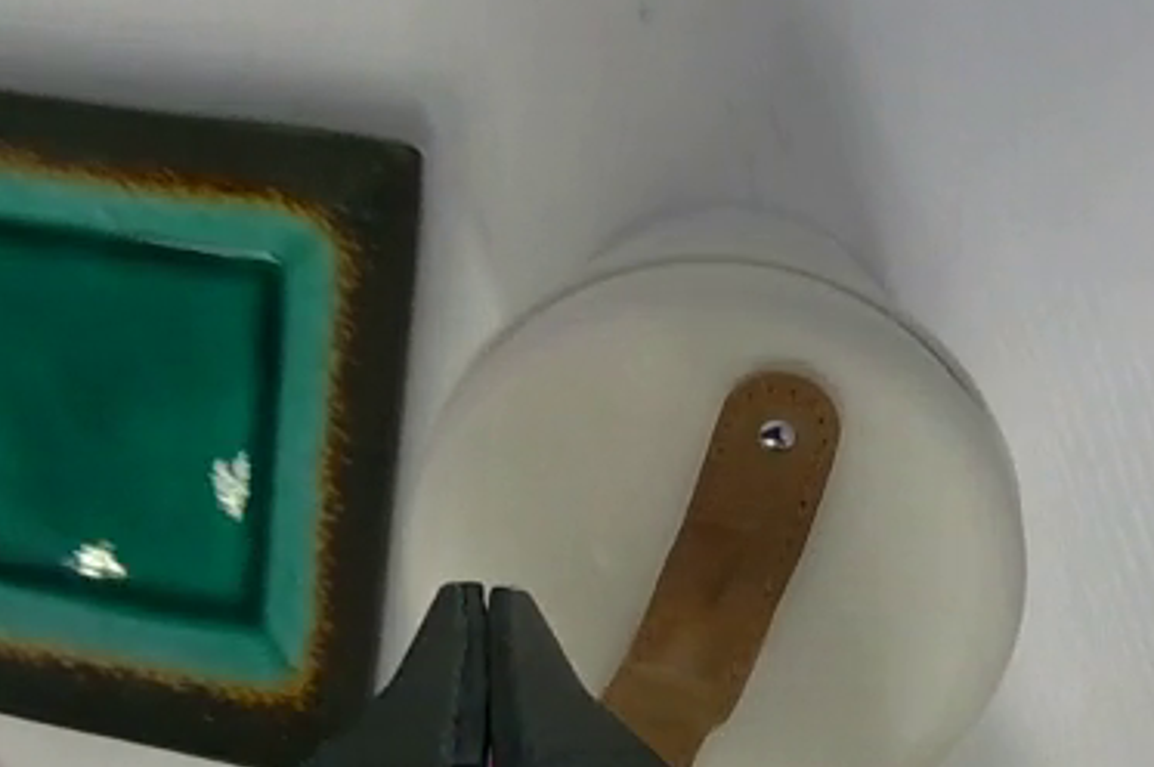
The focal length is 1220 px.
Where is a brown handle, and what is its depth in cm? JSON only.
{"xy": [768, 468], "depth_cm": 19.1}
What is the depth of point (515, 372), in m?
0.199
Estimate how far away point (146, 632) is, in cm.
40.1
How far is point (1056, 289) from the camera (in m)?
0.328
